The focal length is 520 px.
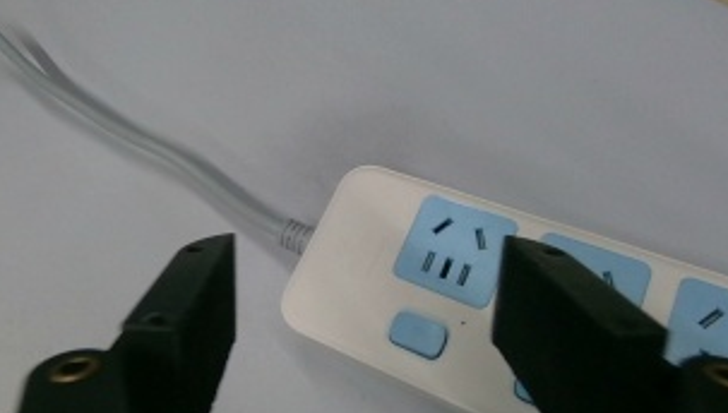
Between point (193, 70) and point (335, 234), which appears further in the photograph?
point (193, 70)

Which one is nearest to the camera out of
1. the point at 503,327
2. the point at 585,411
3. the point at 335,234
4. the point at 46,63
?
the point at 585,411

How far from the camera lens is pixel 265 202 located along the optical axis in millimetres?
231

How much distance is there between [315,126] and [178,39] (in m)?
0.105

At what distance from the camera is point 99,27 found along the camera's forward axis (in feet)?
0.989

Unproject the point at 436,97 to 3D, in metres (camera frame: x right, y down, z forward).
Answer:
(0.031, -0.048, 0.240)

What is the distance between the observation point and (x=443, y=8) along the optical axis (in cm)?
26.1

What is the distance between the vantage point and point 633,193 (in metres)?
0.207

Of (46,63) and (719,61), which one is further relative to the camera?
(46,63)

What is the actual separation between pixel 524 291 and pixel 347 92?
172 mm

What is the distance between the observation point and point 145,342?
0.066 meters

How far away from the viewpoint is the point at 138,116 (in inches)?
10.49

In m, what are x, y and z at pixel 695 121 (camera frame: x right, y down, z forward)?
(0.127, -0.032, 0.215)

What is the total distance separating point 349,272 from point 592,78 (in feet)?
0.445

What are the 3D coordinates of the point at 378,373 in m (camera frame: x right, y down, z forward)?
(0.004, 0.055, 0.169)

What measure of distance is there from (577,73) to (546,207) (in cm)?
6.4

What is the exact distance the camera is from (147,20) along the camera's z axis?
297 mm

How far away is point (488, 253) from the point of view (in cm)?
17.5

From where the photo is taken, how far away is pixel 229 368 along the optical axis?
0.201 meters

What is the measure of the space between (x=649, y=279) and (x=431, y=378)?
7.5 cm

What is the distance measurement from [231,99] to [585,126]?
0.529ft

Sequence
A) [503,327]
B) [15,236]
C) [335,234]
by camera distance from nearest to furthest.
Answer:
[503,327], [335,234], [15,236]

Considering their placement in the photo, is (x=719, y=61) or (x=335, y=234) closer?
(x=335, y=234)
